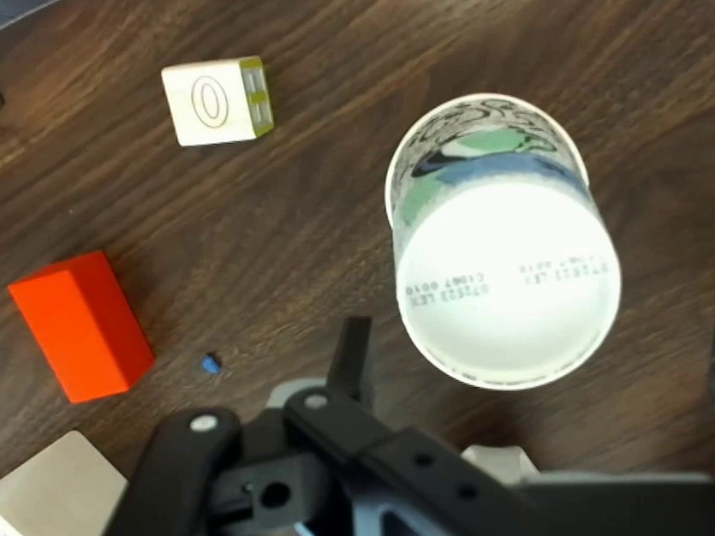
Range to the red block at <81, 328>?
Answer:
about 28.7 centimetres
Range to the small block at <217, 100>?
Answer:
about 24.6 centimetres
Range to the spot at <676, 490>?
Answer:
about 8.8 centimetres
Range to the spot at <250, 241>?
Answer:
about 29.3 centimetres
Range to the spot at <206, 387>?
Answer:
about 32.2 centimetres
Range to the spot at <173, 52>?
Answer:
about 27.0 centimetres
